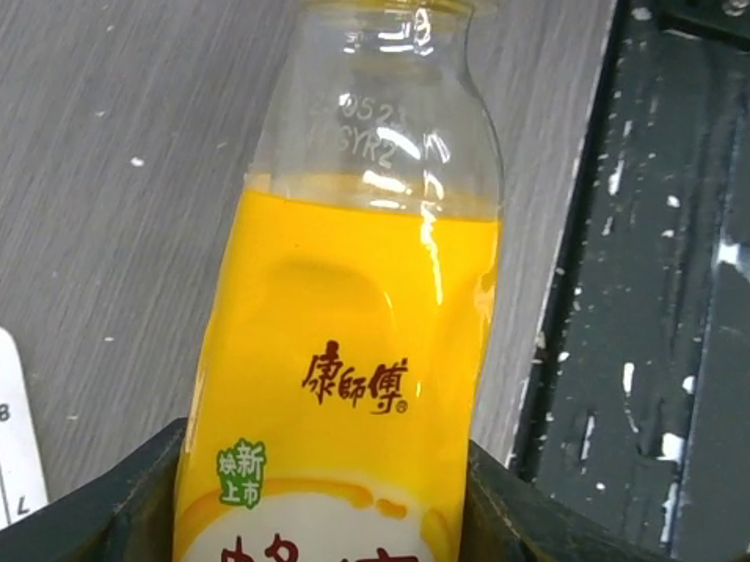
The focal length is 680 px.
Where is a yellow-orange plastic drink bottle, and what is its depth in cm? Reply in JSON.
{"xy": [319, 498], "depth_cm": 9.1}
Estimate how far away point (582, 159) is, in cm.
31.5
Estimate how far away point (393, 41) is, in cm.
9.4
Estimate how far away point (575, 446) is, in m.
0.282
